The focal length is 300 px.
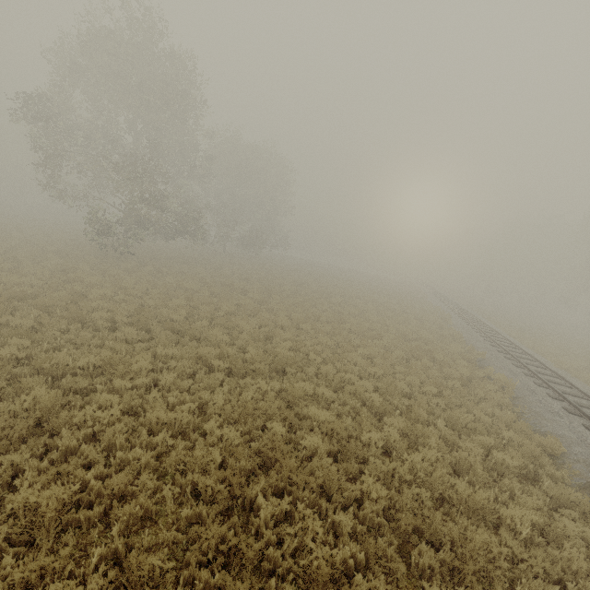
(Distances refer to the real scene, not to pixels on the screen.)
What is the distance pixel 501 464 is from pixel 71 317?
48.0ft

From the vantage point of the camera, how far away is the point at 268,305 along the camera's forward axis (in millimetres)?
19266

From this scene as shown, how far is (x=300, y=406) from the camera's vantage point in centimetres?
852

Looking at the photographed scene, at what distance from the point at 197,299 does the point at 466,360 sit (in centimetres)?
1548

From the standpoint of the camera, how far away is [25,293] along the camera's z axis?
11938 mm

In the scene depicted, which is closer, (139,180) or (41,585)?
(41,585)

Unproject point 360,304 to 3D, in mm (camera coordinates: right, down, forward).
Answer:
(5551, 815, 24844)

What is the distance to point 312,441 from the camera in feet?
22.5

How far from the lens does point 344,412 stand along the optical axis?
29.3 ft

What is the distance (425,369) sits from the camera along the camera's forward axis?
13305mm

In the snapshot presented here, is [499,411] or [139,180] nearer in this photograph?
[499,411]

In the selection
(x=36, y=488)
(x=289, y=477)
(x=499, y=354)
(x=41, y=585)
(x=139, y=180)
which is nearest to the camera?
(x=41, y=585)

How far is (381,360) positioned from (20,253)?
73.6ft

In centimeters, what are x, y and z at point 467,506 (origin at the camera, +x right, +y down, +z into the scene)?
(352, 430, 600)

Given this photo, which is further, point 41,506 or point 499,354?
point 499,354

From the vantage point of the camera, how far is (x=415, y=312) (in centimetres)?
2677

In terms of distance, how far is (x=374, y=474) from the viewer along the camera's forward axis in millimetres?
6520

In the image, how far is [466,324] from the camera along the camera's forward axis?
25312 millimetres

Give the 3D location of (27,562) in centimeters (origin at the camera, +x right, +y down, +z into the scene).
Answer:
(-339, 339, 373)

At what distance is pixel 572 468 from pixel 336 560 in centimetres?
788

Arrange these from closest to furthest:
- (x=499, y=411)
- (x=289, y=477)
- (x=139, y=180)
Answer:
1. (x=289, y=477)
2. (x=499, y=411)
3. (x=139, y=180)

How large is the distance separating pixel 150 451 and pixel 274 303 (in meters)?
12.9
